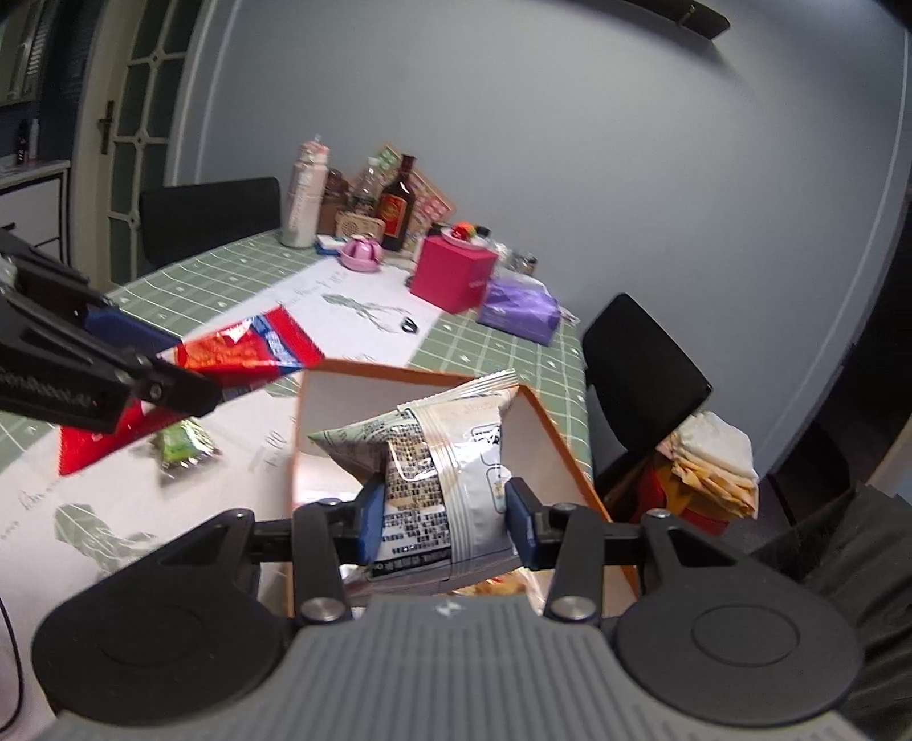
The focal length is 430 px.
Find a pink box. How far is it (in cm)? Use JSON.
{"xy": [451, 276], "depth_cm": 78.7}
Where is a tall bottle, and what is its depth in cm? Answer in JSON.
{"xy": [397, 199], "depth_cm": 100.5}
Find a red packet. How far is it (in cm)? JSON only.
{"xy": [255, 351], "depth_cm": 18.0}
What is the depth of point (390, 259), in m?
1.002
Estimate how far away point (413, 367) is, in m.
0.609
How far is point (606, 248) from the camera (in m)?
0.989
